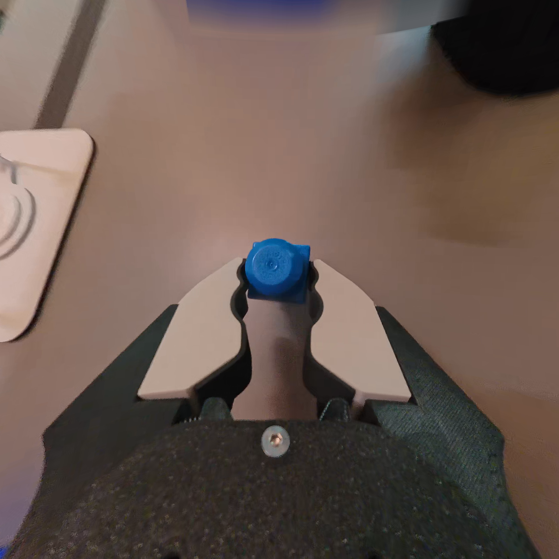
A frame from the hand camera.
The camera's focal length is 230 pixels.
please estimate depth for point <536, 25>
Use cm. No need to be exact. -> Approximately 16 cm.
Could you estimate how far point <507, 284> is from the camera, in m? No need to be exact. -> Point <507, 284> sits about 0.15 m away.
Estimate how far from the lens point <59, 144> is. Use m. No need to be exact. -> Its depth is about 0.26 m.
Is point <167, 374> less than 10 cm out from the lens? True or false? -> true
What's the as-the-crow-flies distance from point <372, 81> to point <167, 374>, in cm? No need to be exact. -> roughly 26 cm
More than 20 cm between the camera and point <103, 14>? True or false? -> true
